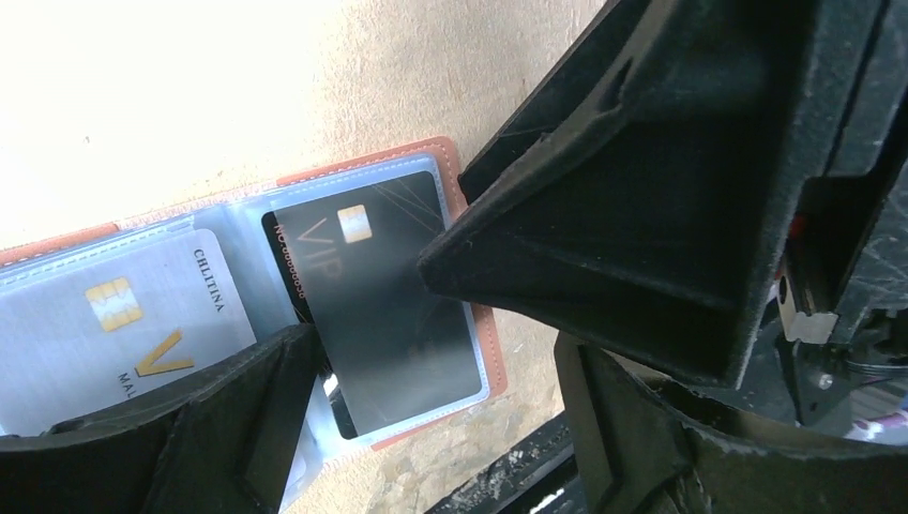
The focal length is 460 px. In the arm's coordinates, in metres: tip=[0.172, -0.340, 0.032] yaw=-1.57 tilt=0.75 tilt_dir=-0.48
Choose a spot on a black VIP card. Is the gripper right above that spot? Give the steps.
Black VIP card: at (348, 238)
Spot straight below the gripper: (423, 324)
Error right in the picture ~ -0.025 m
Error up in the picture ~ 0.031 m
Picture right, in the arm's axes = (cos(yaw), sin(yaw)) = (cos(-1.57), sin(-1.57)) = (0.001, -1.000)
Picture up, in the arm's axes = (-sin(yaw), cos(yaw)) = (1.000, 0.001)
Move = error right * picture right + error up * picture up = -0.025 * (0.001, -1.000) + 0.031 * (1.000, 0.001) = (0.031, 0.025) m
Target = tip + move = (0.172, -0.340) + (0.031, 0.025) = (0.203, -0.315) m
Distance to move = sqrt(0.031**2 + 0.025**2) = 0.040 m
Lined up (within 0.02 m)? 0.040 >= 0.02, so no
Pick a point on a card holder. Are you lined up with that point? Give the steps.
Card holder: at (311, 241)
Spot straight below the gripper: (423, 324)
Error right in the picture ~ -0.036 m
Error up in the picture ~ 0.031 m
Picture right, in the arm's axes = (cos(yaw), sin(yaw)) = (cos(-1.57), sin(-1.57)) = (0.001, -1.000)
Picture up, in the arm's axes = (-sin(yaw), cos(yaw)) = (1.000, 0.001)
Move = error right * picture right + error up * picture up = -0.036 * (0.001, -1.000) + 0.031 * (1.000, 0.001) = (0.031, 0.036) m
Target = tip + move = (0.172, -0.340) + (0.031, 0.036) = (0.203, -0.304) m
Distance to move = sqrt(0.031**2 + 0.036**2) = 0.048 m
Lined up (within 0.02 m)? 0.048 >= 0.02, so no
